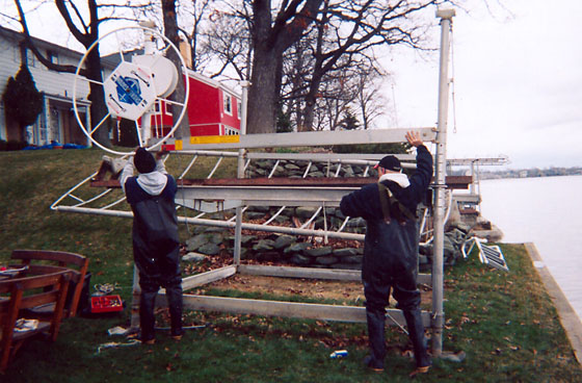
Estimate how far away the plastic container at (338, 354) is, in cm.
437.9
